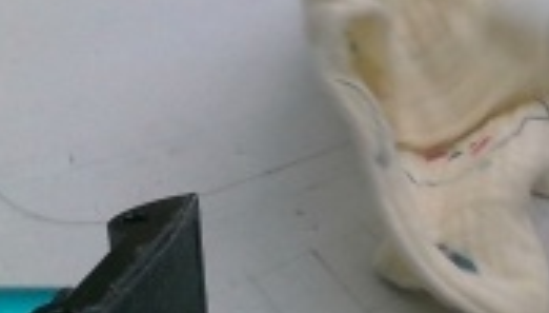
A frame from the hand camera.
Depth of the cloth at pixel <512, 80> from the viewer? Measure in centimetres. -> ~21.8 cm
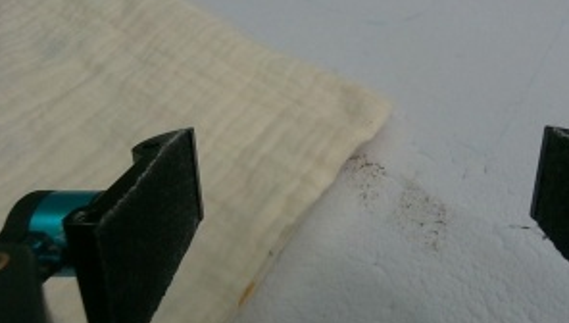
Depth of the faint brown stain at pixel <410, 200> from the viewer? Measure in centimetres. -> ~16.3 cm
